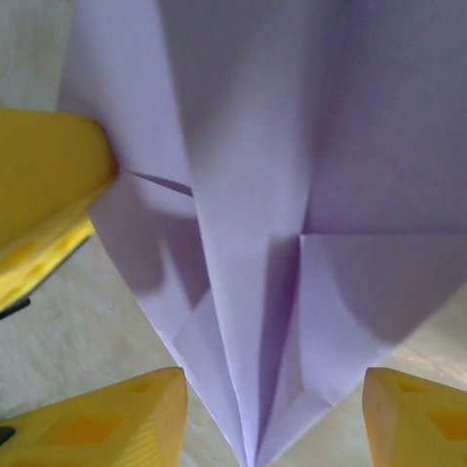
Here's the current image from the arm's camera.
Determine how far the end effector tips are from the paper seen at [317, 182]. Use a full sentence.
The paper seen at [317, 182] sits 5.6 cm from the gripper's fingertips.
